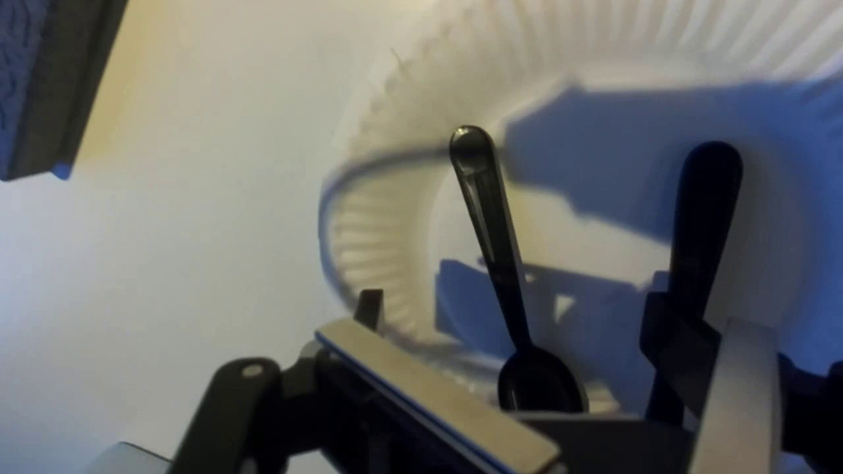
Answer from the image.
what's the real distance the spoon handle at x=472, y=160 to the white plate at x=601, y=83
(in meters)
roughly 0.053 meters

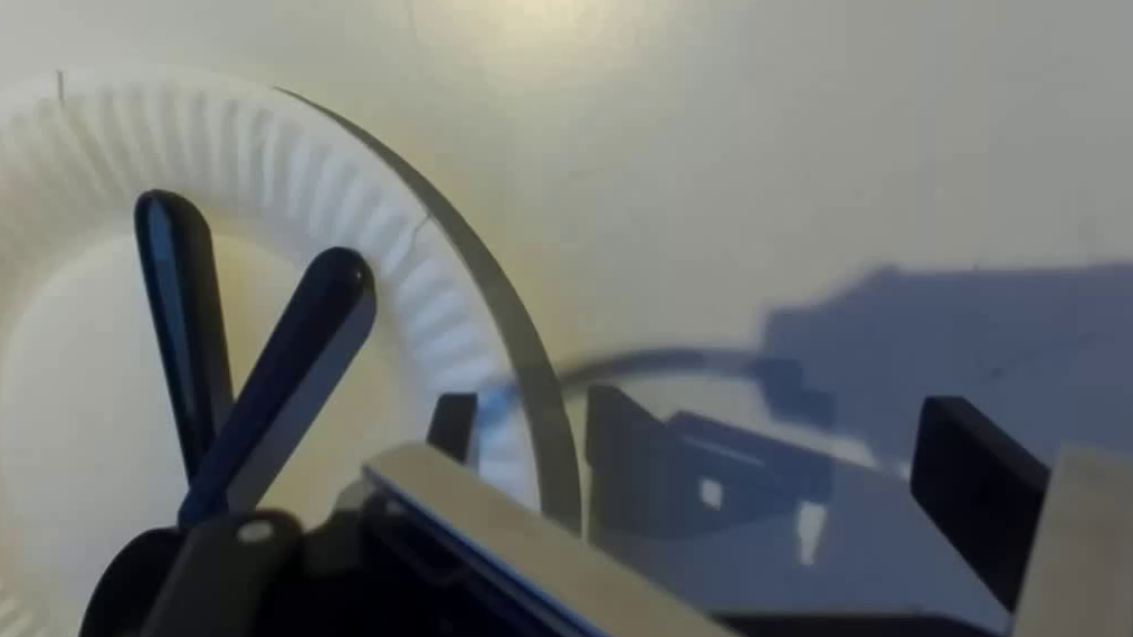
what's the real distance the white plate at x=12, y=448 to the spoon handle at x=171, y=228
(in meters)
roughly 0.101 meters

